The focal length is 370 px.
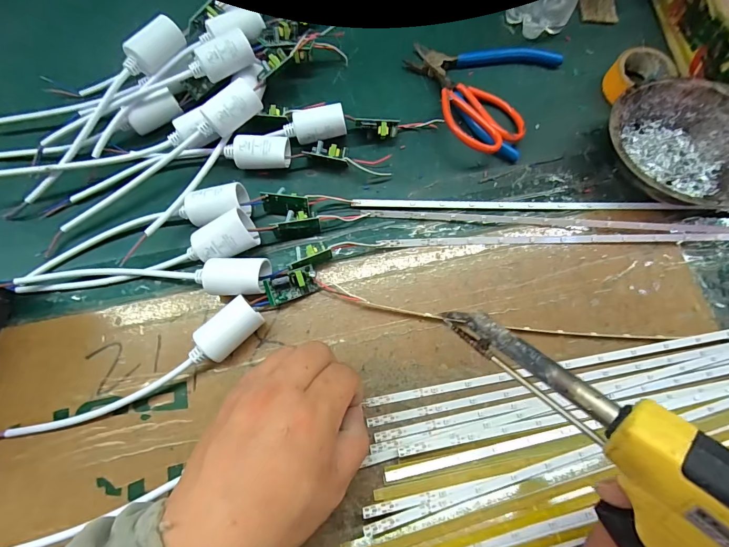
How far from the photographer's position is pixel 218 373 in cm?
26.7

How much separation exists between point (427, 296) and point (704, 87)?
11.81 inches

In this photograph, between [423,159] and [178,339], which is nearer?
[178,339]

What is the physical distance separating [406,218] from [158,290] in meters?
0.21

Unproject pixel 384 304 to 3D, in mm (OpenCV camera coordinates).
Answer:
(16, 24, 285)

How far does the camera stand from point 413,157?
332 mm

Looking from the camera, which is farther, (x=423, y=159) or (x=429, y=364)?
(x=423, y=159)

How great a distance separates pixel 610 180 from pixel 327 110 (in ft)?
0.85

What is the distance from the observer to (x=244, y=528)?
165 mm

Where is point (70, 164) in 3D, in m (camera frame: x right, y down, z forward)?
(-0.240, -0.089, 0.300)

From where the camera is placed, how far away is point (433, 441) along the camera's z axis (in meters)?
0.25

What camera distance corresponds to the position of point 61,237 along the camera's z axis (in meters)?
0.30

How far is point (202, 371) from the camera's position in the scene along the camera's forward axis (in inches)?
10.54

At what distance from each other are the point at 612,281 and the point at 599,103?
0.18 m

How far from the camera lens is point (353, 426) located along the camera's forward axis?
22.8cm

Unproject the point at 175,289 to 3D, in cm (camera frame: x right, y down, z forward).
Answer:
(-14.8, 1.3, 28.9)

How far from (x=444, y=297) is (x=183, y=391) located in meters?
0.20

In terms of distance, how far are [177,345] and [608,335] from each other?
326 mm

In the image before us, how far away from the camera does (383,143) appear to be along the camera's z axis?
0.34 metres

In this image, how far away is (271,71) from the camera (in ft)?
1.06
